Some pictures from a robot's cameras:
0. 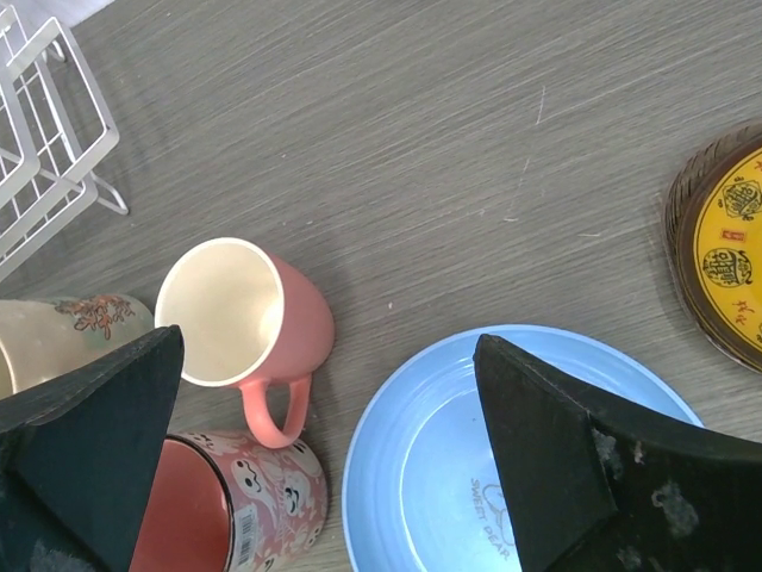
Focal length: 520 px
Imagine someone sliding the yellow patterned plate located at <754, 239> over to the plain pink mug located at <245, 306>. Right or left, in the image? left
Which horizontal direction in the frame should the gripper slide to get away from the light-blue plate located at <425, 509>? left
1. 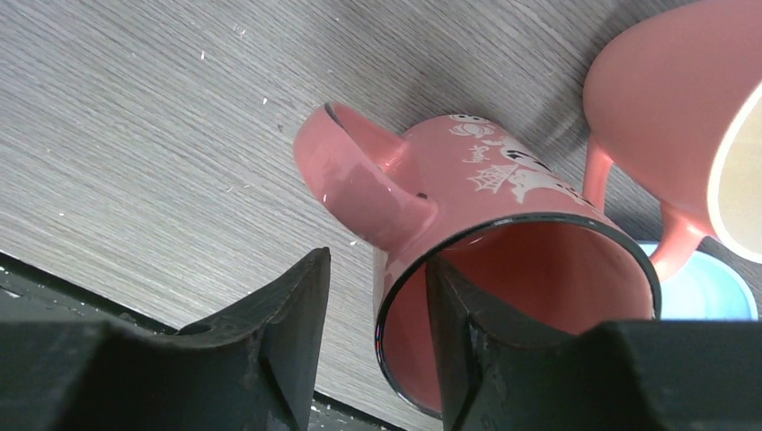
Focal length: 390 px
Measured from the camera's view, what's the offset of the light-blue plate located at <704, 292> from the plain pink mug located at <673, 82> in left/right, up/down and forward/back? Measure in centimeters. right by 10.9 / down by 9.3 / forward by 11.8
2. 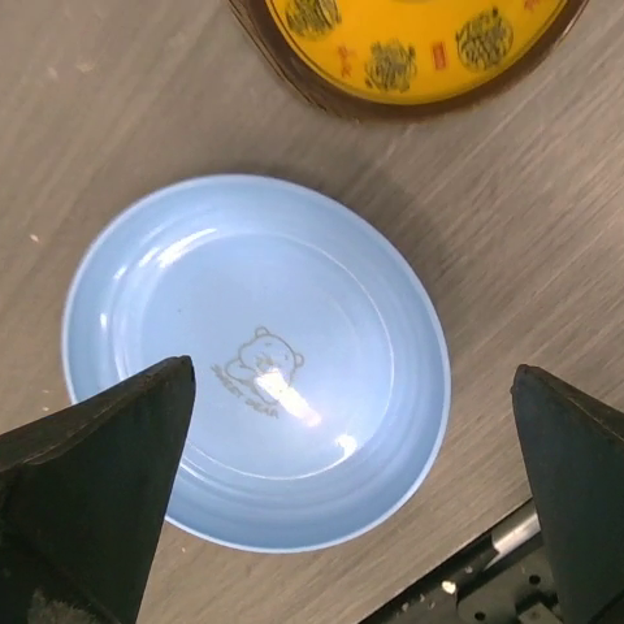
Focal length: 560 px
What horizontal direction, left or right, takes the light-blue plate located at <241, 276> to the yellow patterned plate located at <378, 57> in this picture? right
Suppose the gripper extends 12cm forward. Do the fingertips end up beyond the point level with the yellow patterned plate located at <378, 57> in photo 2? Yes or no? No.
